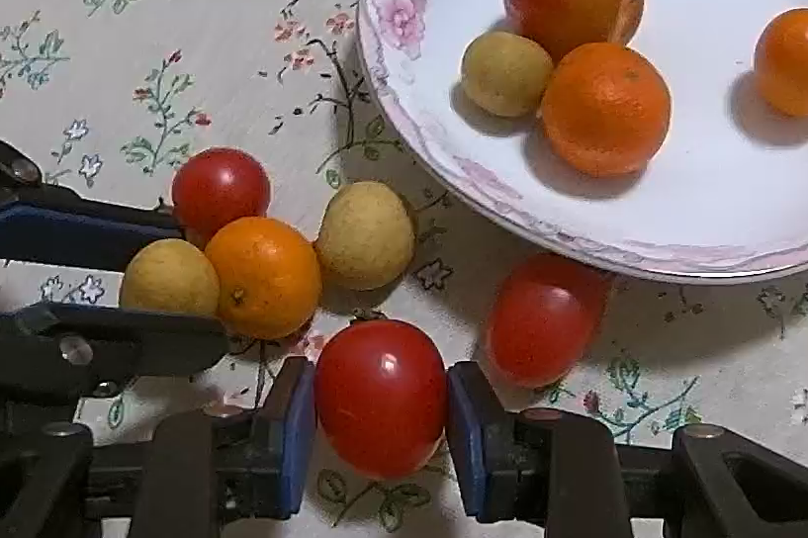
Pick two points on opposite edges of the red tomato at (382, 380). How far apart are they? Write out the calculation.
Actual size: about 3.3 cm
Edges: (382, 317), (382, 480)
Size in pixels = 480 - 317 = 163 px
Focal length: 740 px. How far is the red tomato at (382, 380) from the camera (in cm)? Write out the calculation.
Depth = focal length * actual size / size in pixels = 740 * 3.3 / 163 = 15.0 cm
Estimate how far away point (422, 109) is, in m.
0.201
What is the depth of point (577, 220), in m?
0.190
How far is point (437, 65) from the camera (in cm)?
22.1
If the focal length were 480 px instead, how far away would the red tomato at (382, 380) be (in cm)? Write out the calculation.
Depth = focal length * actual size / size in pixels = 480 * 3.3 / 163 = 9.7 cm
